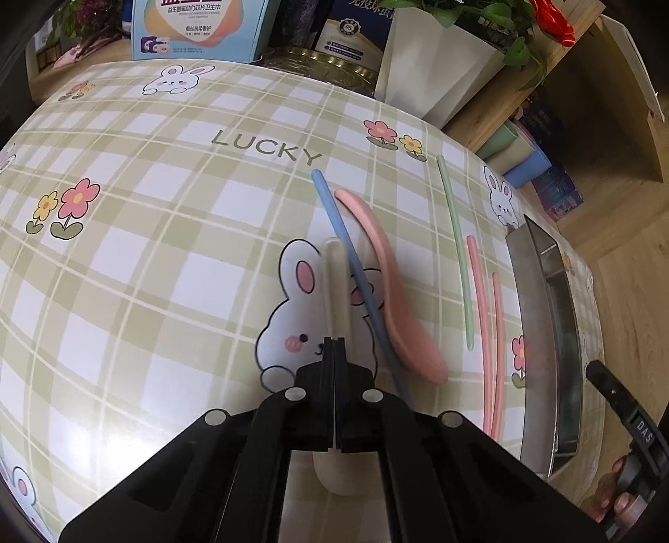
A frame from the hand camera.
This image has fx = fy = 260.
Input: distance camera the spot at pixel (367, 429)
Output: From the viewpoint of this photo, the spot at pixel (367, 429) is 6.6 centimeters away.
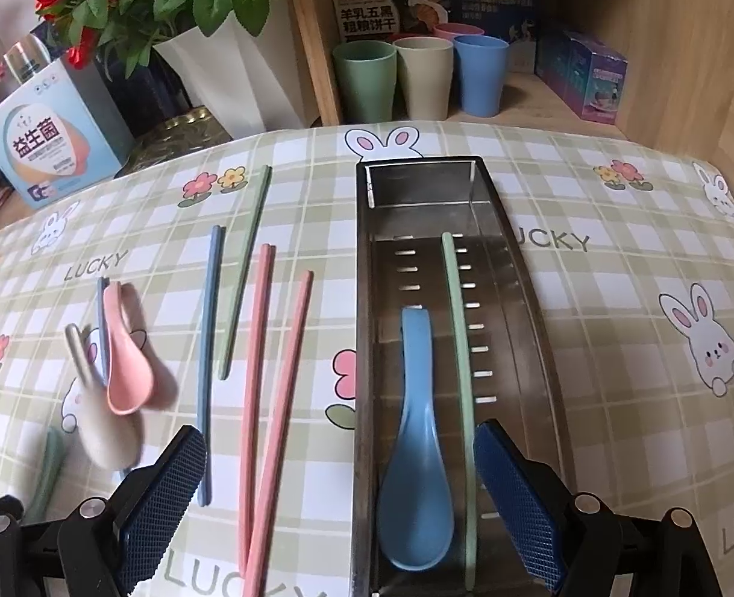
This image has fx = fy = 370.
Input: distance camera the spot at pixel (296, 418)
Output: From the viewpoint of this photo, the spot at pixel (296, 418) is 19.8 centimeters away.
